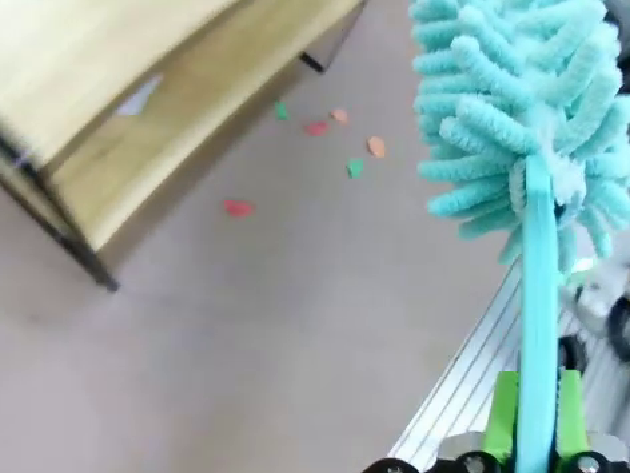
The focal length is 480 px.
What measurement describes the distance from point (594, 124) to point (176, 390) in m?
0.492

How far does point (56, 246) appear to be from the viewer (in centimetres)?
48.7

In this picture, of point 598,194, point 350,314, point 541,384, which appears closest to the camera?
point 541,384

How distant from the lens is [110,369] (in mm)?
476

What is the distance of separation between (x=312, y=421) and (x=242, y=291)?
0.190 m

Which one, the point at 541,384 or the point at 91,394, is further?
the point at 91,394

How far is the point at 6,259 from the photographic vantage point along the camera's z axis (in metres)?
0.449

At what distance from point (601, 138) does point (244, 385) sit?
497 mm

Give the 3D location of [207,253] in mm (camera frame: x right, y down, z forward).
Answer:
(-134, 19, 589)

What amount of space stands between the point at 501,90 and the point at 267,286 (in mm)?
500

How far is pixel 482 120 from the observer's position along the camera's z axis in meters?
0.144

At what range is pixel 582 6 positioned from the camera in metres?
0.148

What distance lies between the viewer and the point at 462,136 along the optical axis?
0.502 feet

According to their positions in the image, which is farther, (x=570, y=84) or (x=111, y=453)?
(x=111, y=453)

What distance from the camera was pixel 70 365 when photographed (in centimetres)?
45.4

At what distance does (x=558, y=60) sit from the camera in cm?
15.2

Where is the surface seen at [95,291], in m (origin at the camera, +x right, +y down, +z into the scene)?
(-0.244, 0.057, 0.496)
